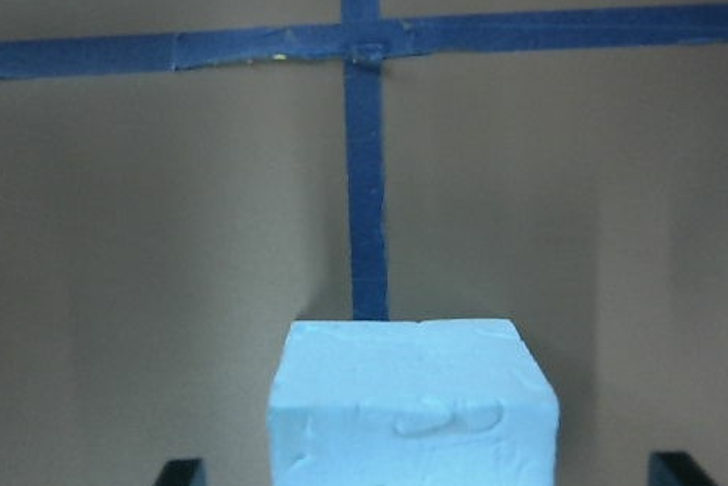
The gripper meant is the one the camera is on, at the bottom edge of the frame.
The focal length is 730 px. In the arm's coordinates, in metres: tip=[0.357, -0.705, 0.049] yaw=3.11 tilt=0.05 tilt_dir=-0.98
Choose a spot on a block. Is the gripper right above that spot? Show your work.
Block: pixel (413, 432)
Where the gripper would land: (422, 471)
Offset right in the image: about -0.002 m
Offset up in the image: about 0.015 m
Image right, in the arm's axes = (cos(yaw), sin(yaw)) = (cos(3.11), sin(3.11)) = (-1.000, 0.032)
Image up, in the arm's axes = (-sin(yaw), cos(yaw)) = (-0.032, -1.000)
Move = offset right * image right + offset up * image up = -0.002 * (-1.000, 0.032) + 0.015 * (-0.032, -1.000) = (0.002, -0.015) m
Goal = tip + move = (0.357, -0.705) + (0.002, -0.015) = (0.359, -0.720) m
Length of the move = sqrt(0.002^2 + (-0.015)^2) = 0.015 m
Lined up (within 0.02 m)? 0.015 < 0.02, so yes
